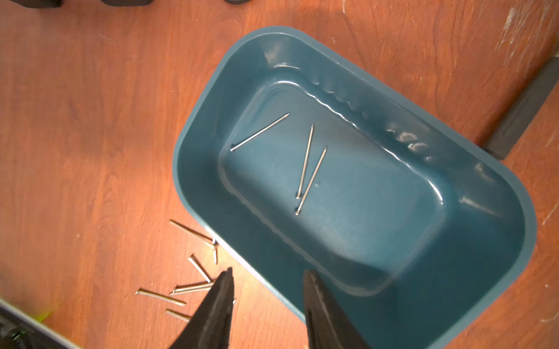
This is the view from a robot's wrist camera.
In the wrist camera image, does the gripper need to move up or down to point straight at the nail at <286, 115>?
a) up b) down
-> a
Based on this wrist cam shot, is the nail at <286, 115> left of where the TCP is now?
a) No b) Yes
-> a
How far does the hand have to reach forward to get level with the nail at <286, 115>?
a) 0.15 meters b) 0.07 meters
-> a
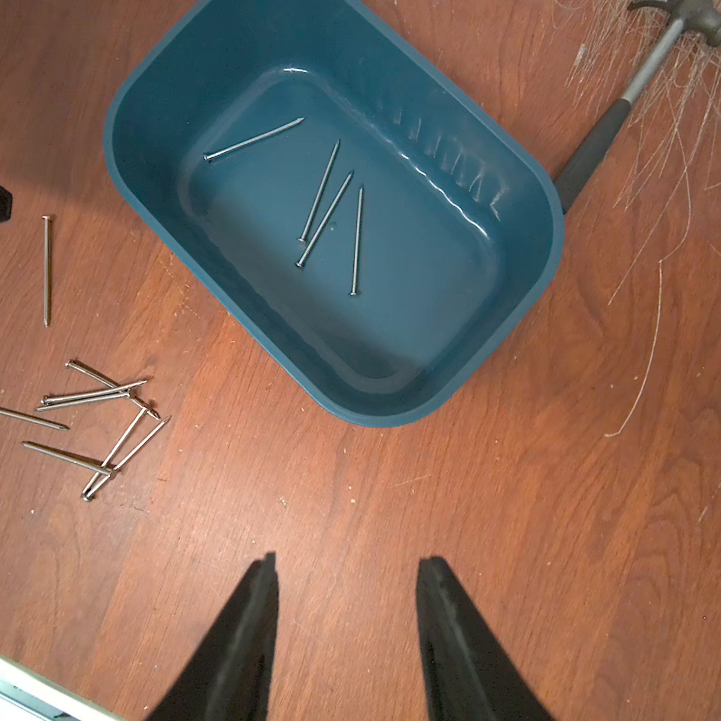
In the wrist camera image, does the gripper need to move up or down to point straight at the nail at <211, 156>?
a) up b) down
-> a
Based on this wrist cam shot, is the nail at <211, 156> left of where the TCP is now?
a) Yes b) No
-> a
How far does the hand have to reach forward to get level with the nail at <211, 156>?
a) 0.45 meters b) 0.25 meters c) 0.83 meters
-> b
